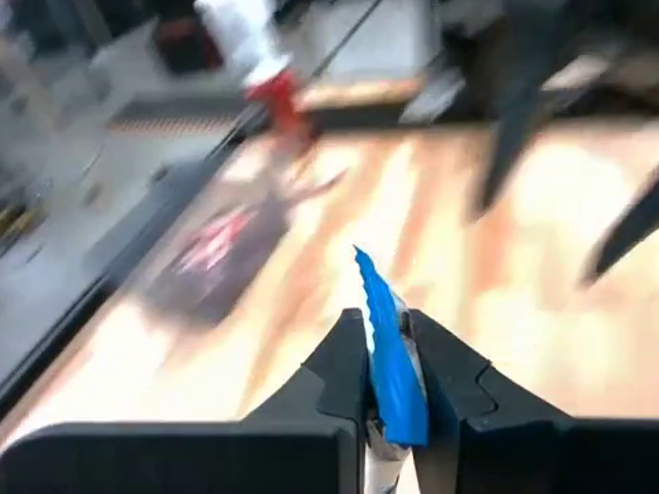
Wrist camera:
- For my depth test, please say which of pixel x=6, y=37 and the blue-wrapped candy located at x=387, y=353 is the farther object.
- Probably pixel x=6, y=37.
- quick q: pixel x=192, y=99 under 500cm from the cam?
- Yes.
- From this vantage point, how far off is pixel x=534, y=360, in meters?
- Estimated at 0.329m.
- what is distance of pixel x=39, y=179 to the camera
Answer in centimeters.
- Its depth is about 312.6cm.
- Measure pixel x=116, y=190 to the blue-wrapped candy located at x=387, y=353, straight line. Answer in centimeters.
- About 303.7cm, straight-line.
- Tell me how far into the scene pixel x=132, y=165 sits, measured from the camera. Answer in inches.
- It's about 117.9in away.
